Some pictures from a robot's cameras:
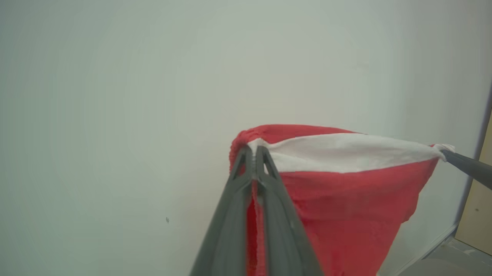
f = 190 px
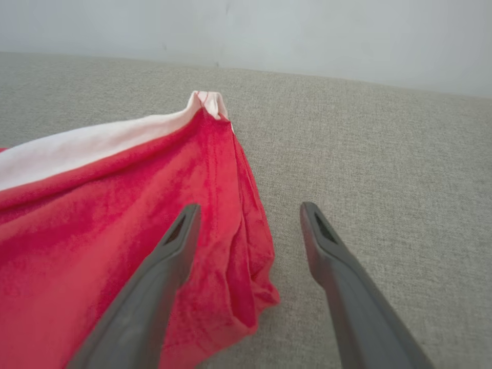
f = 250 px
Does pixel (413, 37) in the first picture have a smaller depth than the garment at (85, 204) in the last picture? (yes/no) no
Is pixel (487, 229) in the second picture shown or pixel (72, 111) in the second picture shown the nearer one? pixel (487, 229) in the second picture shown
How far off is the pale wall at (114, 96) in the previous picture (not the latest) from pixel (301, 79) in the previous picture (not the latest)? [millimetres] 330 mm
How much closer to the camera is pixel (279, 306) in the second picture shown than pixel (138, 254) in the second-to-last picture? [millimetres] 147 mm
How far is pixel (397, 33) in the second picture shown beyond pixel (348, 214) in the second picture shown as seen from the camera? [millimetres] 192 mm
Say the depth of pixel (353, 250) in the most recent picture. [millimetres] 131 mm
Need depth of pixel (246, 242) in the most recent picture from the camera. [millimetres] 129 mm
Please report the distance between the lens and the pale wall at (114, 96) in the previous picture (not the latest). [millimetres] 237 mm
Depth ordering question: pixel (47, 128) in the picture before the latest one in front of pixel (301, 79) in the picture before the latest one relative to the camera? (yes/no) yes
